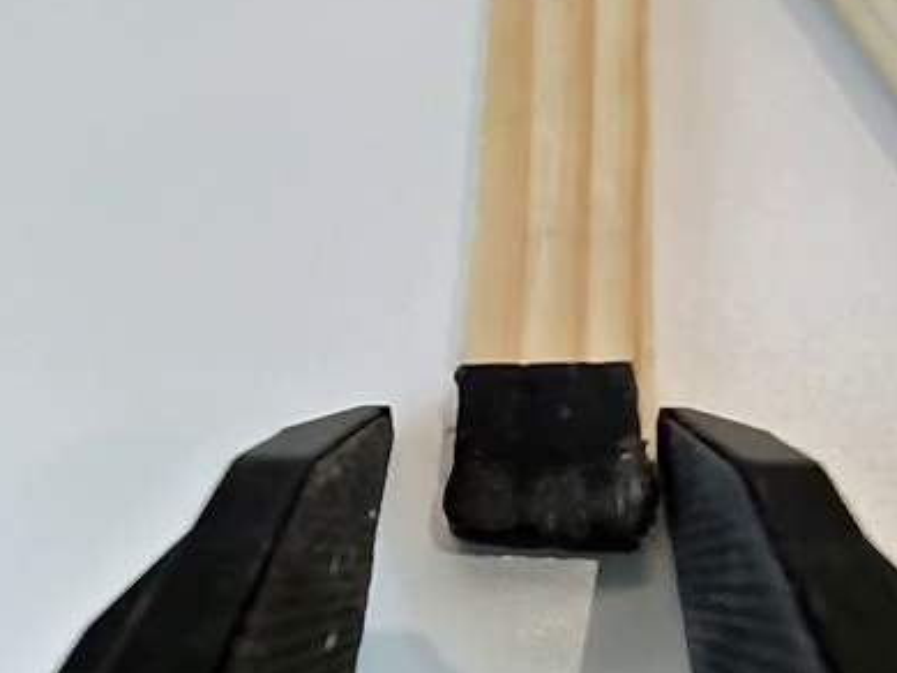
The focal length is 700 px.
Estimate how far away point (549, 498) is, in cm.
9.2
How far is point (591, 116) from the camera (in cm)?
12.1
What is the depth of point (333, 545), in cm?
7.7
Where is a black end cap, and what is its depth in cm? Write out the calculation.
Pixel: (549, 459)
Edges: (453, 457), (646, 457)
Apparent size = 646 - 453 = 193 px
True size ≈ 2.6 cm
Depth = focal length * true size / apparent size = 700 * 2.6 / 193 = 9.4 cm
